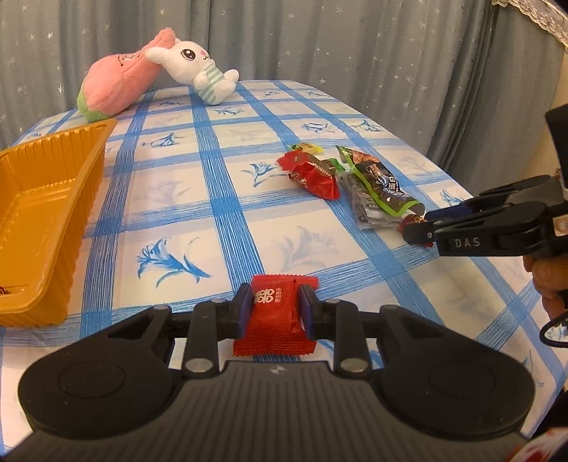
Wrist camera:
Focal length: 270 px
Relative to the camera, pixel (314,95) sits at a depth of 60 centimetres.
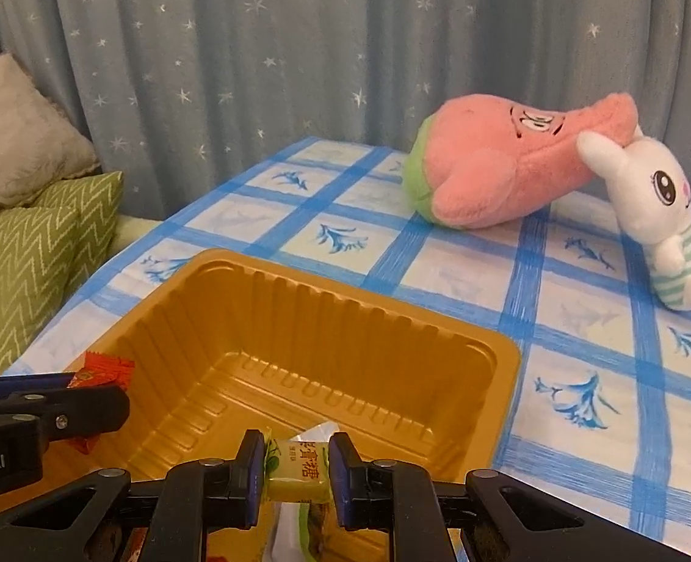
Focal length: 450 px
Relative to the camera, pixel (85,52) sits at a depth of 80 centimetres.
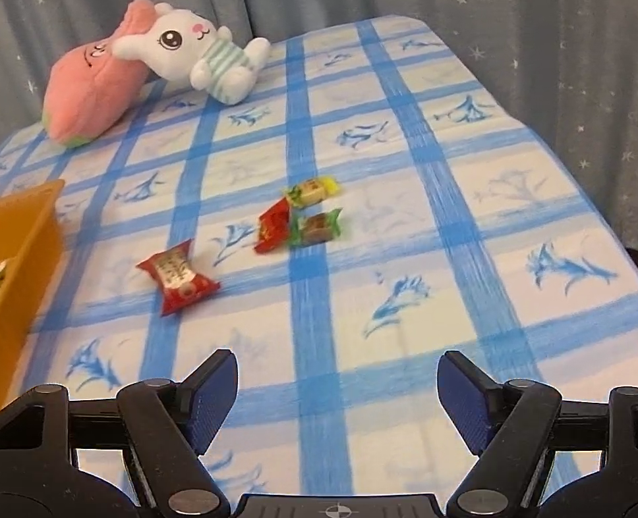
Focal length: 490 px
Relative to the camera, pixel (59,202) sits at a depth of 55 centimetres.
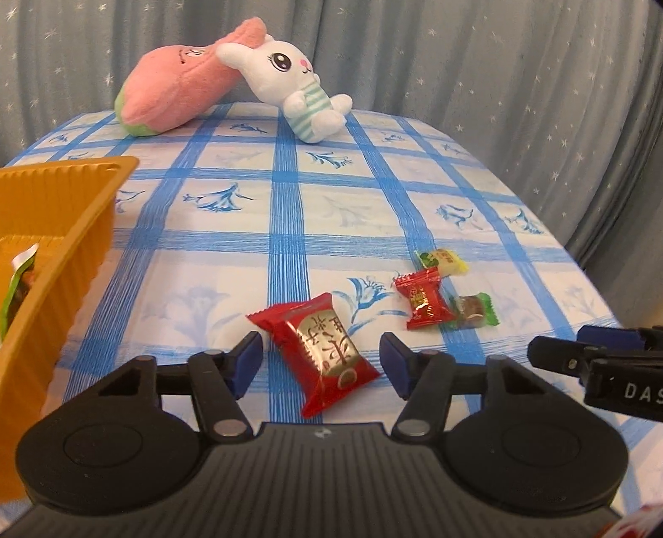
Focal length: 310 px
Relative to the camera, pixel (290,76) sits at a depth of 33 centimetres.
